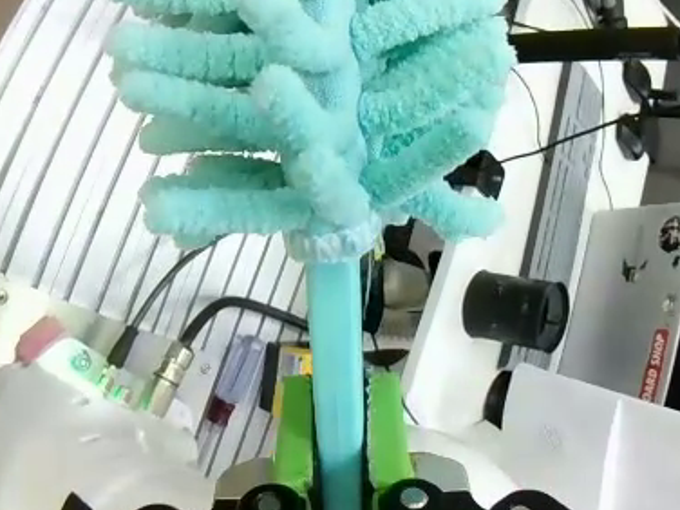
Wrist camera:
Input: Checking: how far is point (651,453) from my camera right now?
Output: about 0.531 m
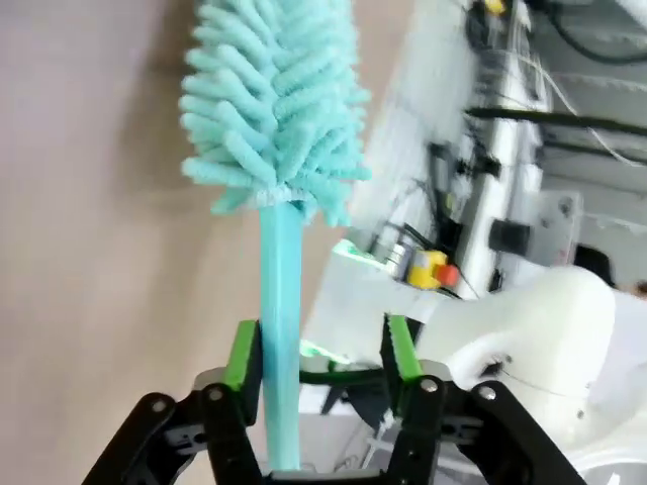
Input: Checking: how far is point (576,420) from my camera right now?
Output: about 0.289 m
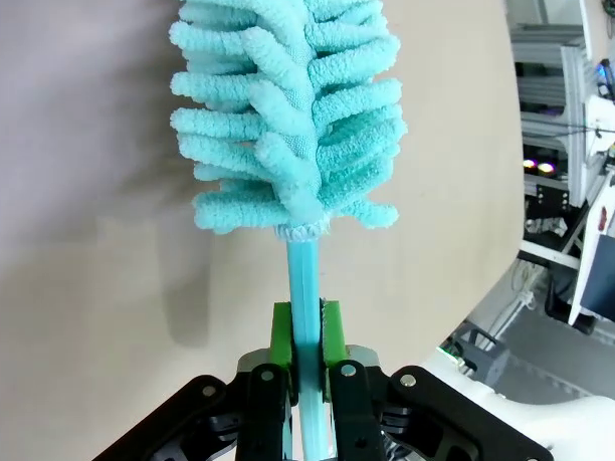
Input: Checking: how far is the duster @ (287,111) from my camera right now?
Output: about 0.087 m
